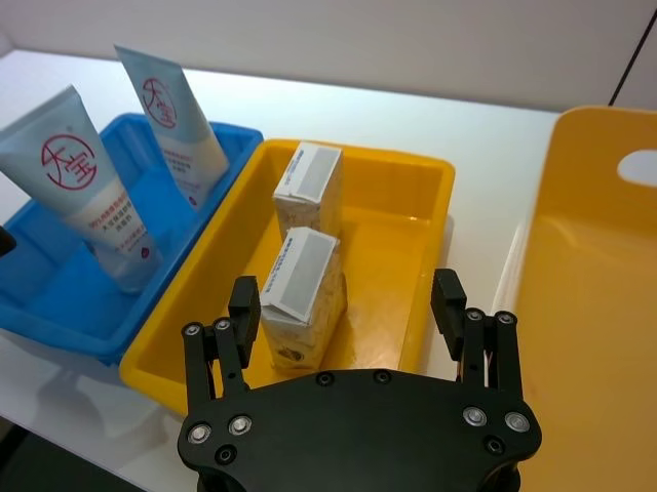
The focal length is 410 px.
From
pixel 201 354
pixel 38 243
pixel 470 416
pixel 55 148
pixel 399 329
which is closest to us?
pixel 470 416

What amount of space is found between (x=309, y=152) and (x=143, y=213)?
0.226 m

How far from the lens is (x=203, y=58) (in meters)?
0.631

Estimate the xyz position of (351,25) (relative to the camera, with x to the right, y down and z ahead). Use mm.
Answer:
(26, -275, 501)

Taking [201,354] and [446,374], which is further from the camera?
[446,374]

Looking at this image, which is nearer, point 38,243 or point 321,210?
point 321,210

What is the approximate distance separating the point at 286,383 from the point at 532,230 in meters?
0.310

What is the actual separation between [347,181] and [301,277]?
166mm

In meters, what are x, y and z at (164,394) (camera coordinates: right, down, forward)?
(-0.099, 0.089, 0.240)

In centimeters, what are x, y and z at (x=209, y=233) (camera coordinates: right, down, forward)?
(-9.5, -0.9, 31.7)

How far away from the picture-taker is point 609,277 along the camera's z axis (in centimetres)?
32.6

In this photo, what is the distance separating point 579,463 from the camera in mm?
253

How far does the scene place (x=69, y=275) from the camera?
386 millimetres

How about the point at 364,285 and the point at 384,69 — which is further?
the point at 384,69

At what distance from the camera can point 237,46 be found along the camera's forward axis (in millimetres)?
592

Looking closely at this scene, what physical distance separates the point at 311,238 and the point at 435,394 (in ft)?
0.488

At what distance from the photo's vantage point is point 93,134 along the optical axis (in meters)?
0.290

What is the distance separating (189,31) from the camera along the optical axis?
594mm

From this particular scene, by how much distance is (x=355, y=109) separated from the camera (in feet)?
1.723

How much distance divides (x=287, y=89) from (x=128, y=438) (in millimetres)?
470

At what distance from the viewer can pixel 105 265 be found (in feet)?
1.093

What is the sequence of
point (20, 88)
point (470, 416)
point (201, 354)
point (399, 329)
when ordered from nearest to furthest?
1. point (470, 416)
2. point (201, 354)
3. point (399, 329)
4. point (20, 88)
